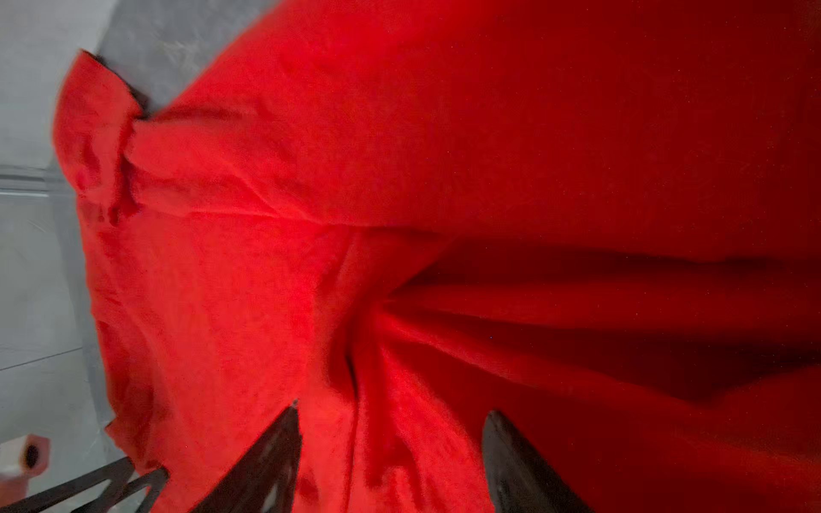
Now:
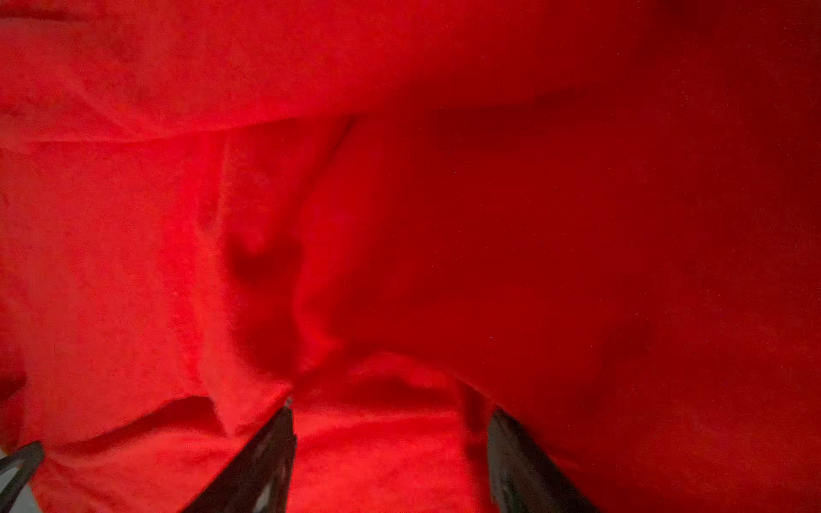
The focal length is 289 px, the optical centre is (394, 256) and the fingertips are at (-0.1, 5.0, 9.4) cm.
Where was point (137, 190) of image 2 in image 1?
[276, 254]
